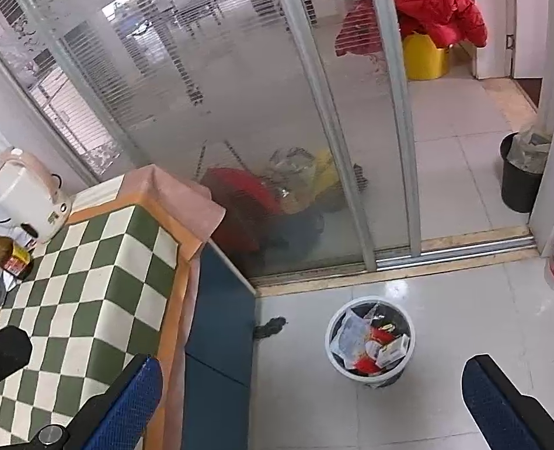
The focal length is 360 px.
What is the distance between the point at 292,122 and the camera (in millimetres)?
841

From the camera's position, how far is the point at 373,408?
101.1 centimetres

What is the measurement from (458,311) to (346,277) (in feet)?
1.453

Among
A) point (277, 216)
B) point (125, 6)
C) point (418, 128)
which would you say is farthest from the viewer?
point (418, 128)

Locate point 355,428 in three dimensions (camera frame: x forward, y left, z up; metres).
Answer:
(0.988, -0.239, -0.641)

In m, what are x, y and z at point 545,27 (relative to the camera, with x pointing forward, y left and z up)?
(1.410, -1.489, 1.202)

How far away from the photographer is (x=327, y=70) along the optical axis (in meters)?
0.748

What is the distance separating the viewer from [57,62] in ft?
2.299

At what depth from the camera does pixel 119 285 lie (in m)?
0.638

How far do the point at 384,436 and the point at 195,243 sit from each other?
0.808 meters

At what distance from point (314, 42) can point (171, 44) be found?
11.95 inches

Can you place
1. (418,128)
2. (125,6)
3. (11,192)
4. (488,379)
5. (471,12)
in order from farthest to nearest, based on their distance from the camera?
(418,128) > (471,12) > (11,192) > (125,6) > (488,379)

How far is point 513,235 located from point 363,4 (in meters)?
1.059

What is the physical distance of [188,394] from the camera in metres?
0.776

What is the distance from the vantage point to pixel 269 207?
3.628 ft

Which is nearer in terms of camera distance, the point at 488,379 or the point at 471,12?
the point at 488,379

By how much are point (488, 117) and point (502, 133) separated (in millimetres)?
151

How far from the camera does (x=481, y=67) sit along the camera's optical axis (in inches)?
69.81

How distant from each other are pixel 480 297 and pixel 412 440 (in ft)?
1.799

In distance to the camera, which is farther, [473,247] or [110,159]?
[473,247]

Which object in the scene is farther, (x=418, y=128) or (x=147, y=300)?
(x=418, y=128)

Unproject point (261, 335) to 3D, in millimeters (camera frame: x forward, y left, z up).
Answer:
(1302, 63, -409)

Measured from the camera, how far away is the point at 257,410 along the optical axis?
1131 mm
